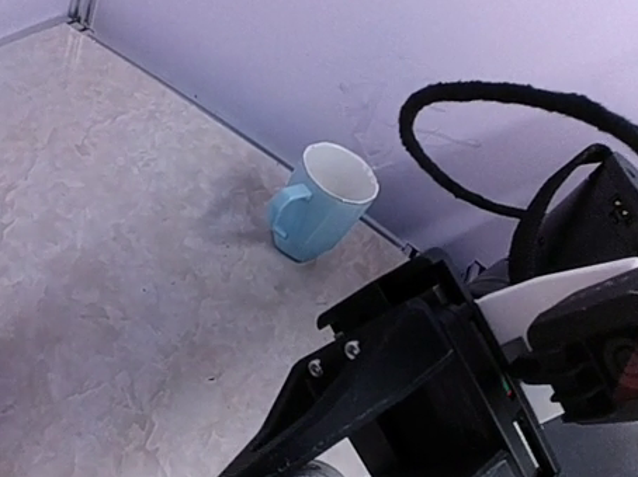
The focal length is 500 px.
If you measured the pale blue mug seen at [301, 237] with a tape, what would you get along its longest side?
I'd guess 128 millimeters.
